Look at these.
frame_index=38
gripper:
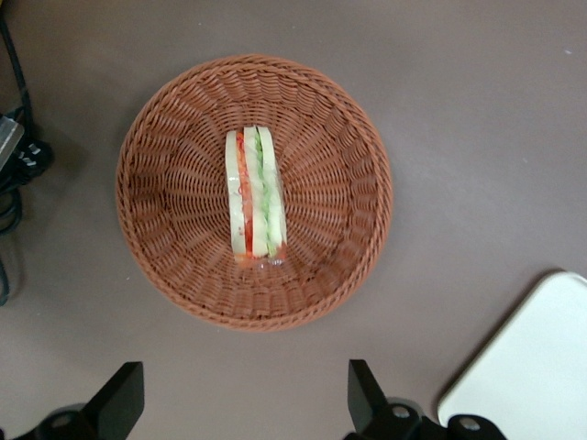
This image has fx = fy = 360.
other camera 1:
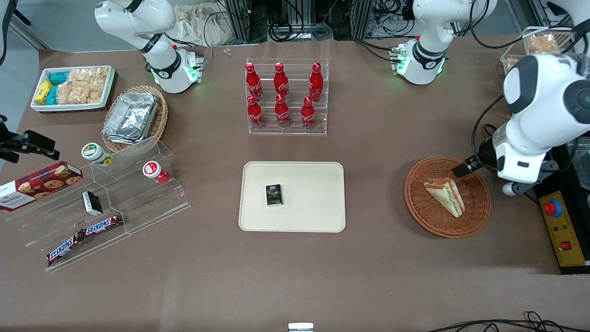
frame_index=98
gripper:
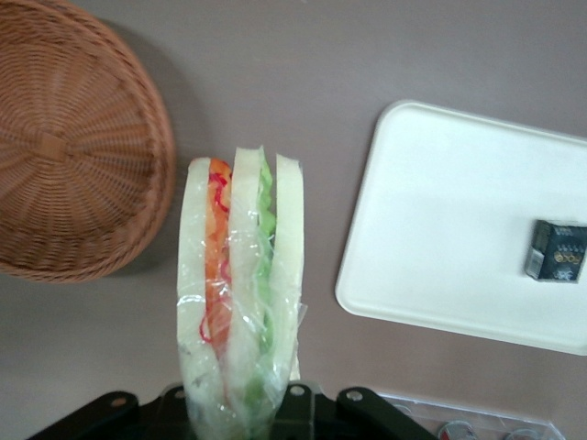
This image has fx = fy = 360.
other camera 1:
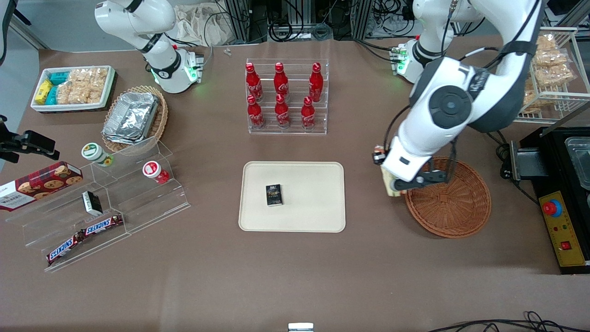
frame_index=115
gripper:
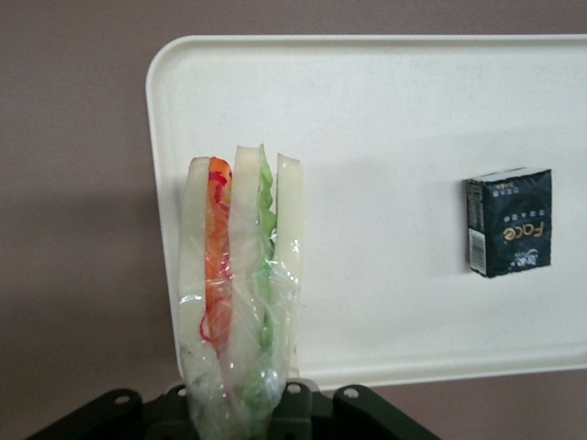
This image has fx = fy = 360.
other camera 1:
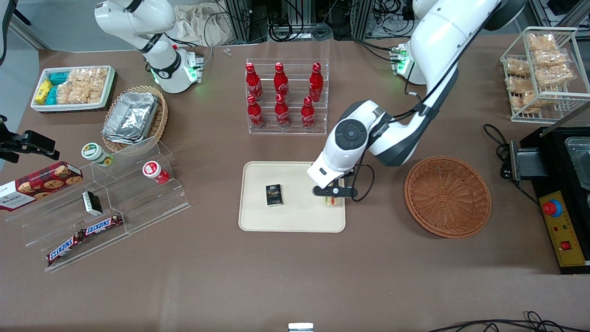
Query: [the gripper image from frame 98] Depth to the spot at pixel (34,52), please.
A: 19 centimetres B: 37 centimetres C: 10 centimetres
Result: B: 37 centimetres
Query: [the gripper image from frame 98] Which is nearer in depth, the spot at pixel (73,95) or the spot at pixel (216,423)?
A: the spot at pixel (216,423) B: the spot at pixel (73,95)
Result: A: the spot at pixel (216,423)
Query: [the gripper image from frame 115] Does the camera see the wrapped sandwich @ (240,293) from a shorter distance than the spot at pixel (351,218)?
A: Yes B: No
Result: A: Yes
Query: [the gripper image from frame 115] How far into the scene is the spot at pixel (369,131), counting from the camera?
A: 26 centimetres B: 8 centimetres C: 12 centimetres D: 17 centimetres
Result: A: 26 centimetres
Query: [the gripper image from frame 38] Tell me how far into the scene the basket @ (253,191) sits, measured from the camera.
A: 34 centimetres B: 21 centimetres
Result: A: 34 centimetres
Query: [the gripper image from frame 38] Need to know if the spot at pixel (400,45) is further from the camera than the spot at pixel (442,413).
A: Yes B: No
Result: B: No
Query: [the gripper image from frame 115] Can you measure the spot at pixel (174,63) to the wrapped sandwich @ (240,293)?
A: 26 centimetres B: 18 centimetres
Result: B: 18 centimetres
